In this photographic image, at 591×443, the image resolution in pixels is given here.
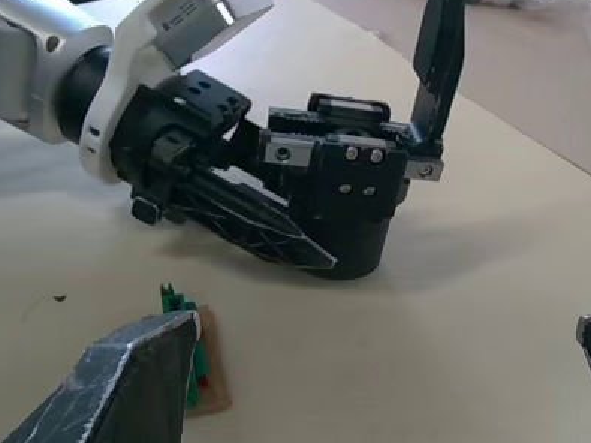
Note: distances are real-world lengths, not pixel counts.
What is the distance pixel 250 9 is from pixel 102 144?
0.273 ft

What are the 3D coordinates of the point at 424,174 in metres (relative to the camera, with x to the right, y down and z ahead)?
(0.055, -0.020, 0.246)

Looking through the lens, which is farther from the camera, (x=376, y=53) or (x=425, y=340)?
(x=376, y=53)

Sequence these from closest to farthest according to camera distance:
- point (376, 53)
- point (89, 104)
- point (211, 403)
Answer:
point (211, 403) → point (89, 104) → point (376, 53)

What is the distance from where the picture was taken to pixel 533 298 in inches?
10.44

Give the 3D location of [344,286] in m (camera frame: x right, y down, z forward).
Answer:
(0.023, 0.029, 0.264)

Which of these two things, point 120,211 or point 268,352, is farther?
point 120,211

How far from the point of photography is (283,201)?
25.5cm

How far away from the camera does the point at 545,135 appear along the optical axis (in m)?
0.411

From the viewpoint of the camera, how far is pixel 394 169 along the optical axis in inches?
9.30

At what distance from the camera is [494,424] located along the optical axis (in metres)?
0.205

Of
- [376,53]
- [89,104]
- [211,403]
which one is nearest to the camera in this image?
[211,403]

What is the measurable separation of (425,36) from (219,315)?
137 millimetres

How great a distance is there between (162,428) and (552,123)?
42.0cm

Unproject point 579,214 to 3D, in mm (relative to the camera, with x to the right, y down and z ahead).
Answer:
(166, -4, 330)

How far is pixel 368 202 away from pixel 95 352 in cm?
17.7

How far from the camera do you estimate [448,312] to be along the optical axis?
0.254m

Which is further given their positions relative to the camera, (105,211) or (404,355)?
(105,211)

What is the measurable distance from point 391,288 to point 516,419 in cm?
8.2

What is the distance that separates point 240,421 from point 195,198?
97 mm

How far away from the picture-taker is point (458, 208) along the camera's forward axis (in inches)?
12.71

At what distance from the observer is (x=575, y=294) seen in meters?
0.269

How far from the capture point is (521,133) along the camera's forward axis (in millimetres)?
411
